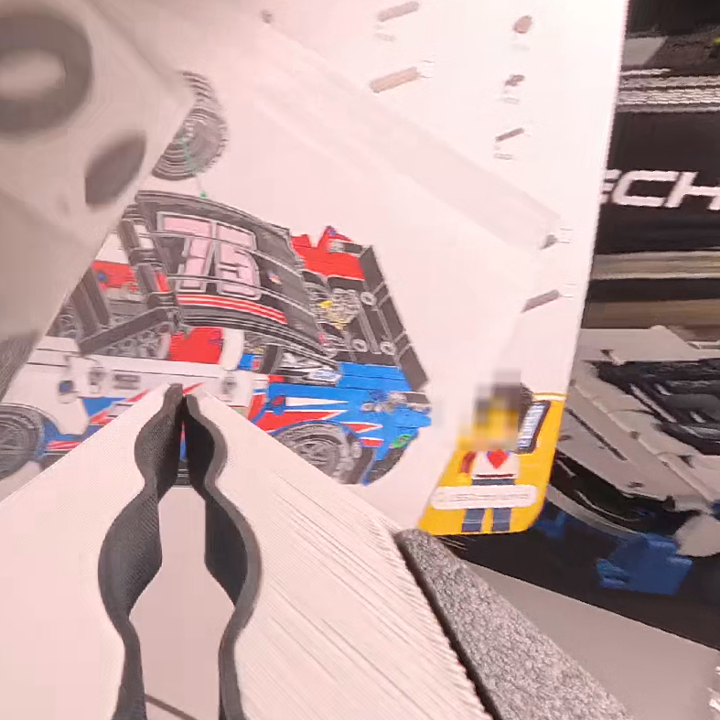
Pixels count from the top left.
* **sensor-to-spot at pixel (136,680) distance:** 6.9 centimeters.
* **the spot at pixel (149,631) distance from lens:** 21.6 centimeters.
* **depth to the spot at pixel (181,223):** 23.2 centimeters.
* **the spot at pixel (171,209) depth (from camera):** 23.2 centimeters.
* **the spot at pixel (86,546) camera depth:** 8.5 centimeters.
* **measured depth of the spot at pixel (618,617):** 43.2 centimeters.
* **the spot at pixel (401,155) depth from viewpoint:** 24.1 centimeters.
